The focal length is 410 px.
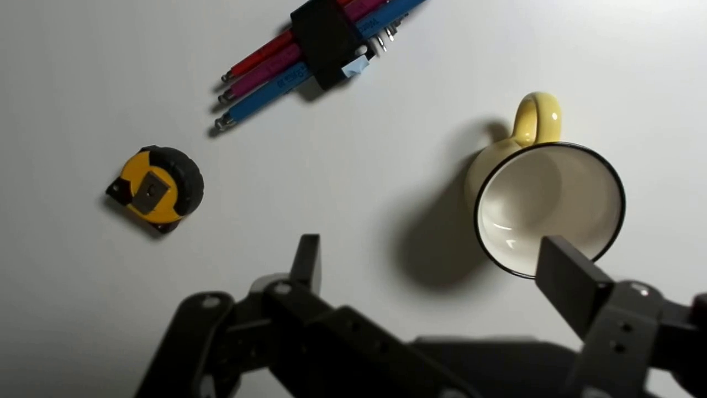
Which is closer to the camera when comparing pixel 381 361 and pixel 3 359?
pixel 381 361

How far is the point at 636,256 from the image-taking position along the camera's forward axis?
1.172 feet

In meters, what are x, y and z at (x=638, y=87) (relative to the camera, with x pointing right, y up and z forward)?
(0.225, 0.090, 0.322)

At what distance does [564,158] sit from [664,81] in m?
0.11

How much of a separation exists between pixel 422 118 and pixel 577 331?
24.0 cm

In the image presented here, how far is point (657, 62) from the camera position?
31.7 cm

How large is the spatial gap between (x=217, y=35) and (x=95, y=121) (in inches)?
5.65

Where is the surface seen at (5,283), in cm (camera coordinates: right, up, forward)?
(-37.3, -8.8, 43.2)

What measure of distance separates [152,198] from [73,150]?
10.6cm

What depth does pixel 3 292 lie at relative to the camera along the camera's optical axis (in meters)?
0.43

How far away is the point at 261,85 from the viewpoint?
0.34 meters

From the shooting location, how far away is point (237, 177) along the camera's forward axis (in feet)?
1.23

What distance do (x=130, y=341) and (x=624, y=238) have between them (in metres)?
0.50

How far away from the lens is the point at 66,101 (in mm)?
372

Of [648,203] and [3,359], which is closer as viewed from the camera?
[648,203]

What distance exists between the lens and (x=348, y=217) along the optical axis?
37.4cm

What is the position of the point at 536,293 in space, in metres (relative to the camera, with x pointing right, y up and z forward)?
(0.167, -0.086, 0.376)

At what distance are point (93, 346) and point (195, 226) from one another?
0.19m

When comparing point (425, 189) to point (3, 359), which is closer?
point (425, 189)

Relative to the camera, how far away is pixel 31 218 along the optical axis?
1.339 feet

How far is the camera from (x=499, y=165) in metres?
0.26

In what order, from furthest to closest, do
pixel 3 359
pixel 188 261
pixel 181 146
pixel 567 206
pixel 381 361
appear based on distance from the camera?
pixel 3 359 > pixel 188 261 > pixel 181 146 > pixel 567 206 > pixel 381 361

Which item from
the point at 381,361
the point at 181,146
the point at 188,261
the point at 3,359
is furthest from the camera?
the point at 3,359
